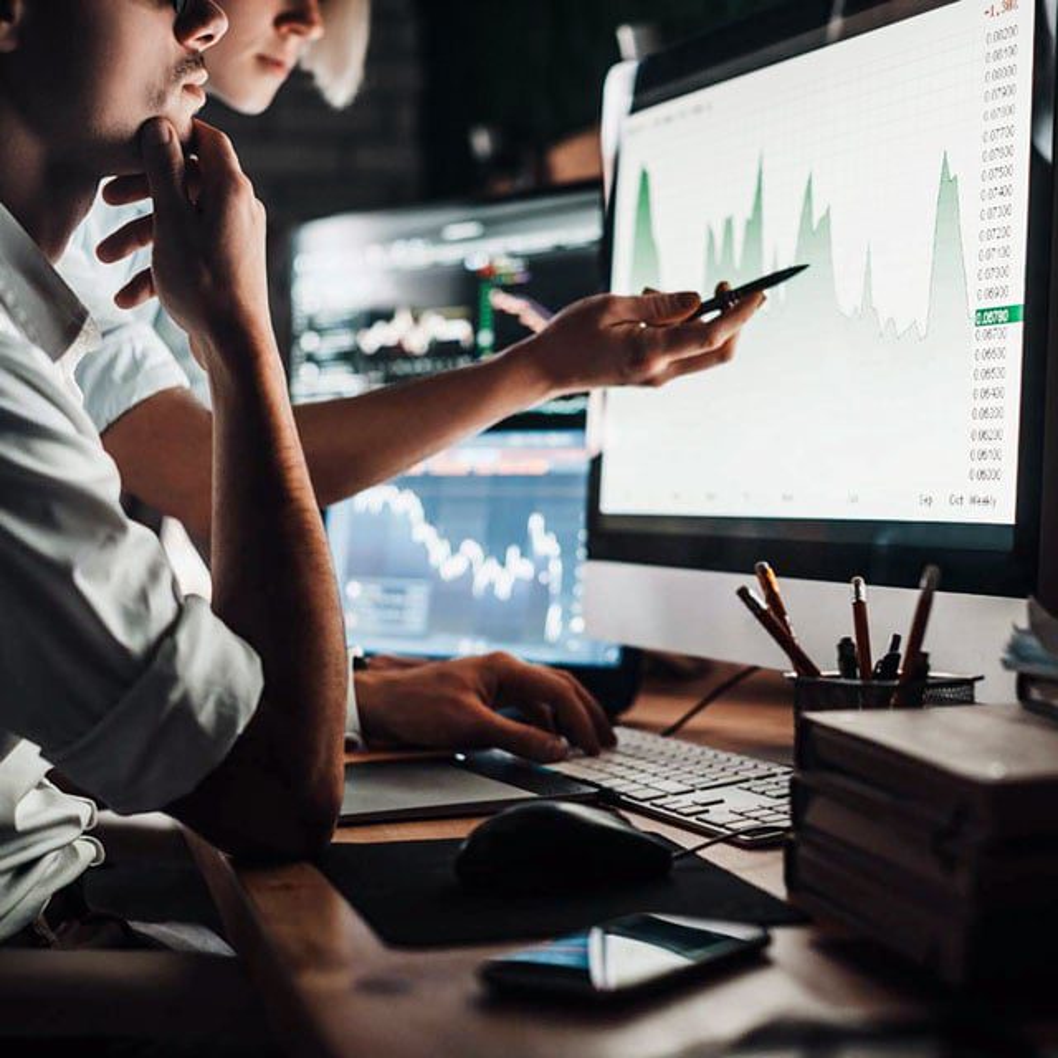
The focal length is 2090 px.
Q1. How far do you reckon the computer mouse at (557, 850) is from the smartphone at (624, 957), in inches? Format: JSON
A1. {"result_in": 5.5}

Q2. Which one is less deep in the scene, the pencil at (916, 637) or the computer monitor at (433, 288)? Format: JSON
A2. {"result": "pencil"}

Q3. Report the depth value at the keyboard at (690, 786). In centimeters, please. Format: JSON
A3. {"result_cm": 128.3}

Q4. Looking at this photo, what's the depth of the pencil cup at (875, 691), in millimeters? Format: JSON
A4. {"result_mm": 1195}

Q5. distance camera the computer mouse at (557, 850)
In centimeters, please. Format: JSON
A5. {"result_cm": 105.6}

